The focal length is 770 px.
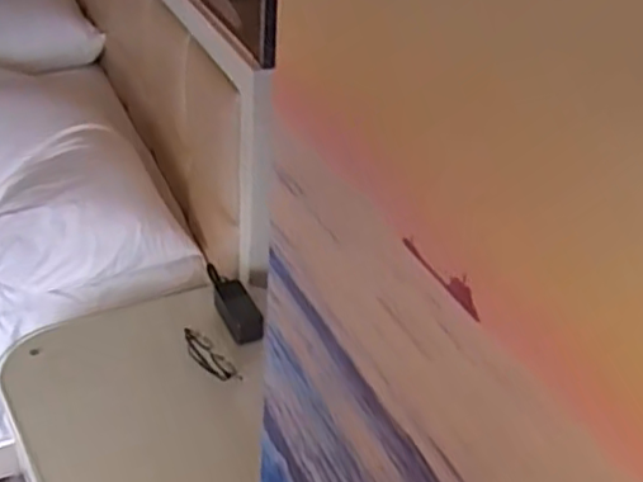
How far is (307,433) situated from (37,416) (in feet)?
2.283

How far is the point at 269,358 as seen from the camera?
730 millimetres

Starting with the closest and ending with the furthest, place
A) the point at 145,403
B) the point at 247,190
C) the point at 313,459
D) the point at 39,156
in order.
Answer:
the point at 313,459 → the point at 145,403 → the point at 247,190 → the point at 39,156

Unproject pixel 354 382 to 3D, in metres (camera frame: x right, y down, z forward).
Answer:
(0.024, 0.105, 0.573)

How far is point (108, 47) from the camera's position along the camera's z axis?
2.224 m

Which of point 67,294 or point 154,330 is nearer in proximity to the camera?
point 154,330

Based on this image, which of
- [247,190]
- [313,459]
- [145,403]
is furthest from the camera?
[247,190]

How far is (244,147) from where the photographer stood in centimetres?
133.9

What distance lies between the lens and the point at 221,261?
1.467 metres

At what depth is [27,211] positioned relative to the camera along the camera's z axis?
4.682ft

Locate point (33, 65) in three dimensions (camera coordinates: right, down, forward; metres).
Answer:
(-0.842, -0.514, 2.229)

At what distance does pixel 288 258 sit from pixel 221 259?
849mm

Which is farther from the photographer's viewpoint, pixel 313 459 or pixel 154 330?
pixel 154 330

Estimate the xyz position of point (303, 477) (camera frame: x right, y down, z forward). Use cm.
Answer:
(-1.6, 21.8, 70.9)

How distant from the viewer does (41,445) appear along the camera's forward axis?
47.07 inches

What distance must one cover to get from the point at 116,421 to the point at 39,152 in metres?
0.673

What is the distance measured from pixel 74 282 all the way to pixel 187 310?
26.8cm

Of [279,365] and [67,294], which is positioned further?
[67,294]

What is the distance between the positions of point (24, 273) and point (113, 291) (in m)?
0.167

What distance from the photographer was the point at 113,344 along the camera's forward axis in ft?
4.231

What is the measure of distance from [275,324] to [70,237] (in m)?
0.878

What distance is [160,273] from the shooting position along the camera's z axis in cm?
150.1

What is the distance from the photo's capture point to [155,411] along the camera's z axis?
1.225m
